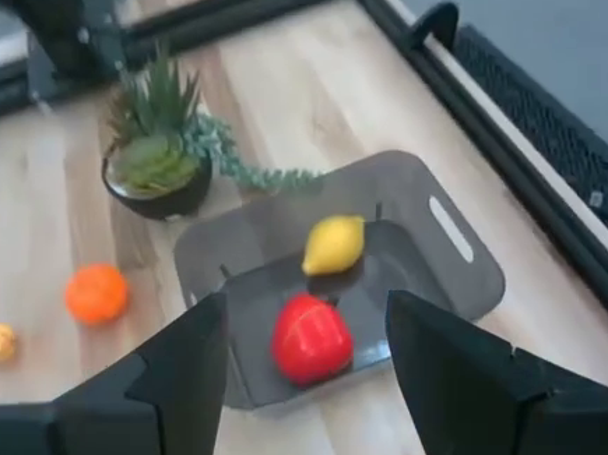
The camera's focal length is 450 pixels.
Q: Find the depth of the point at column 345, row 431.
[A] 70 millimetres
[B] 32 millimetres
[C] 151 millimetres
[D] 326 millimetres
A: [D]
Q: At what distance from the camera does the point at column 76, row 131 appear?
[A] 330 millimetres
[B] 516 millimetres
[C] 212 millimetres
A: [B]
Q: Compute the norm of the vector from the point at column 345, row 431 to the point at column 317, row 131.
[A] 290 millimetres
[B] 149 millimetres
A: [A]
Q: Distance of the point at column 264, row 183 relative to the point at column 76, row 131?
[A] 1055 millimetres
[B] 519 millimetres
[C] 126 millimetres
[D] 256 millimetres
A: [D]
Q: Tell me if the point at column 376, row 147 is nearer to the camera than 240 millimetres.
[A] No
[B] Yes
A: [A]
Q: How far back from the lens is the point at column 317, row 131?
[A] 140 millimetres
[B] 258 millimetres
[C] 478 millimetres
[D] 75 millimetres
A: [C]
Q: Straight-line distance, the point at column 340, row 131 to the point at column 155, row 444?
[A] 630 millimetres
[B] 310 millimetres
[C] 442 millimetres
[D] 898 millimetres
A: [C]
